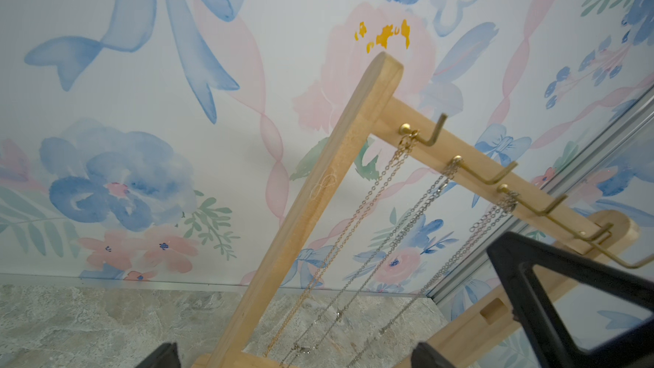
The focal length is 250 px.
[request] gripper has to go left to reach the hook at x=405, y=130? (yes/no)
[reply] No.
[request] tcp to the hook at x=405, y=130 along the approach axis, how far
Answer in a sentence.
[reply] The axial distance from the jaws to the hook at x=405, y=130 is 0.082 meters.
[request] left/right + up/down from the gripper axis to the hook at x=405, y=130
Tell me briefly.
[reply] It's 0.062 meters to the right and 0.063 meters up.
